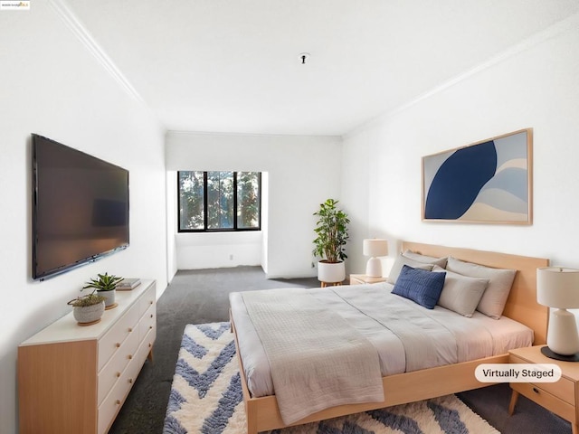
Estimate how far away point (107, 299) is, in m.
2.082
